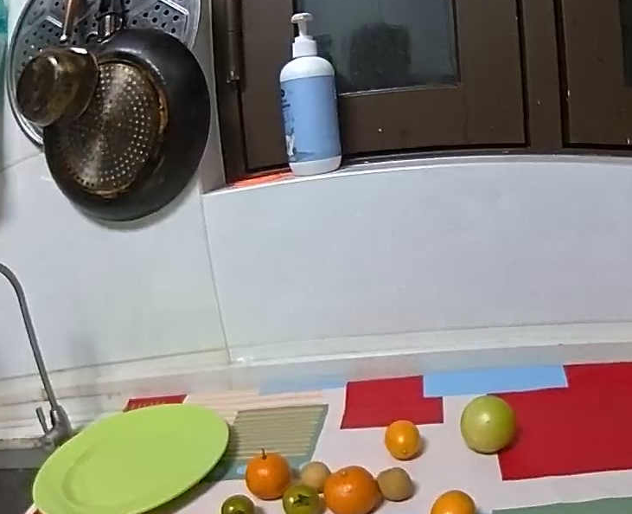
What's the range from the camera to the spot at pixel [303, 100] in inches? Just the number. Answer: 22.4
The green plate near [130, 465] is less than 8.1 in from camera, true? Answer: nope
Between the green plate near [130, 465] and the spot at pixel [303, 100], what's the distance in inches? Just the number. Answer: 16.4
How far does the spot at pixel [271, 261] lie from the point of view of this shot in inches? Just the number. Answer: 23.9
